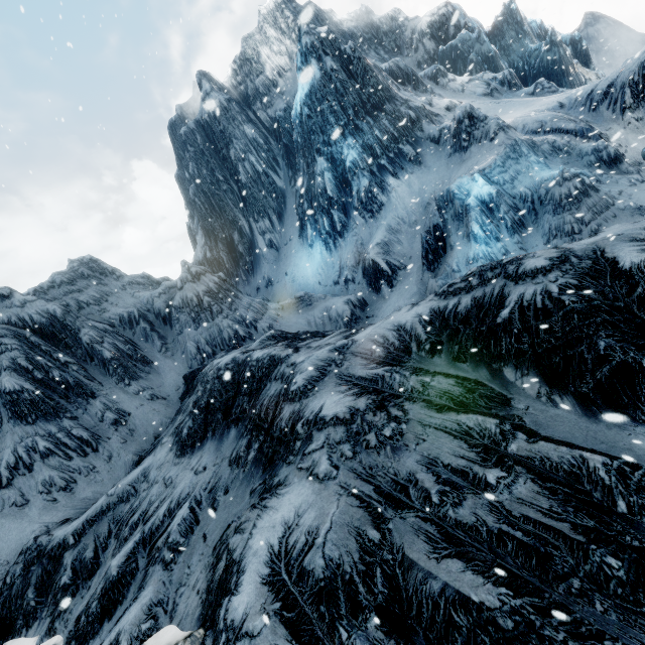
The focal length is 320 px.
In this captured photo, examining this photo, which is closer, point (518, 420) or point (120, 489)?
point (518, 420)

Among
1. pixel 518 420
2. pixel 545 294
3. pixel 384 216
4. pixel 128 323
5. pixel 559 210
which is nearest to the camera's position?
pixel 518 420

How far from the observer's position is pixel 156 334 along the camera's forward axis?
58.1 feet

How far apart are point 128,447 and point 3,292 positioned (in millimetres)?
10454

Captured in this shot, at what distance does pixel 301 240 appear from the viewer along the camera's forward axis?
87.7ft

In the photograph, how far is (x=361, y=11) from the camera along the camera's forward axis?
35.1m

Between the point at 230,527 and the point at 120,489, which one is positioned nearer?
the point at 230,527

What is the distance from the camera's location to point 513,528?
3607 millimetres

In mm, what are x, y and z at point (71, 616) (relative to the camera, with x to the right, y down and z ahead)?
(-5595, 6537, 7176)

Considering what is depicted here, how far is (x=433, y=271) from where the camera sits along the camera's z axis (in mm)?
15477

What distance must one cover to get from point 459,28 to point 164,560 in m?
43.6

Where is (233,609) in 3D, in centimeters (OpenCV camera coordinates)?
(-111, 358, 402)

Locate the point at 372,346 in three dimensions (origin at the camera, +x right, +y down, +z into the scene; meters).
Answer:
(1.18, 0.56, 7.62)

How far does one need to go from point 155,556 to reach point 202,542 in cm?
126

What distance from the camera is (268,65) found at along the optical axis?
33.1 metres

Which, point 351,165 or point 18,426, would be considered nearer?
point 18,426

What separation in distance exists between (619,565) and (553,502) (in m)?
0.69

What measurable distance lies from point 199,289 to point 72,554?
12515mm

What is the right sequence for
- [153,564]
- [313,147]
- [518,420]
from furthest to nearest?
1. [313,147]
2. [153,564]
3. [518,420]

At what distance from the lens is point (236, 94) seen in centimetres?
3456

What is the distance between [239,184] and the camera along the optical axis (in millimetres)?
31203

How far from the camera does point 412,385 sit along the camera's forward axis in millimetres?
6000

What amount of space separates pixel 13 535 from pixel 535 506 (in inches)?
575
